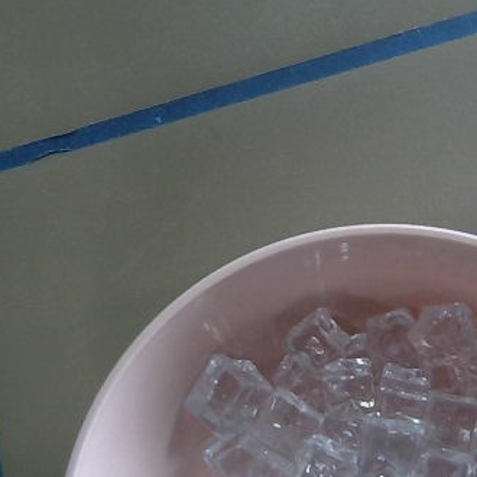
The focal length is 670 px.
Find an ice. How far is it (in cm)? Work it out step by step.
Location: (229, 392)
Opposite edges: (208, 422), (250, 362)
Span in the image = sqrt((250 - 208)**2 + (422 - 362)**2) = 73 px
Physical span ~ 2.9 cm
Distance from the camera = focal length * physical span / span in the image = 670 * 2.9 / 73 = 26.6 cm
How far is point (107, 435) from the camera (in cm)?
22.1
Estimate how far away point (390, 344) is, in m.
0.26
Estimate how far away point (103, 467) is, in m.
0.22
